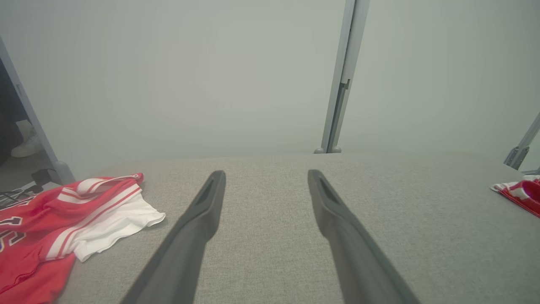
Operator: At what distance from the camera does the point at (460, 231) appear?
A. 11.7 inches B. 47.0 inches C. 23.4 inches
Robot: A
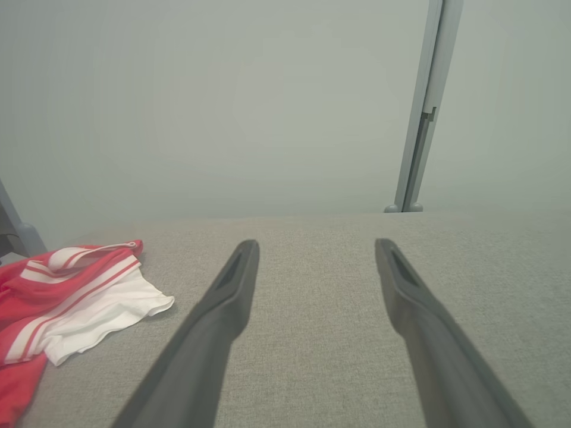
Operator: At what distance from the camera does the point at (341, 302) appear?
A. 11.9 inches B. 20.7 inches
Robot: A
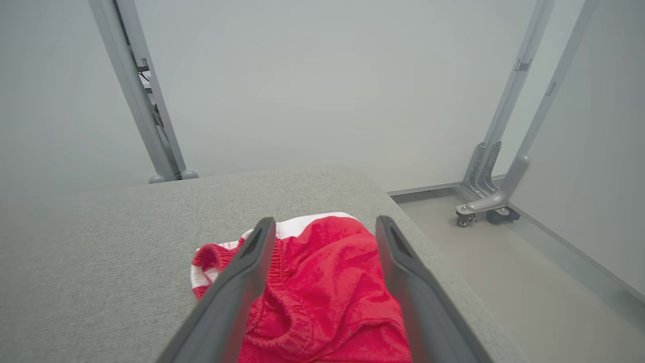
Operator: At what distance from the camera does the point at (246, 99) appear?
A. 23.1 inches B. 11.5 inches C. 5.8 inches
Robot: A
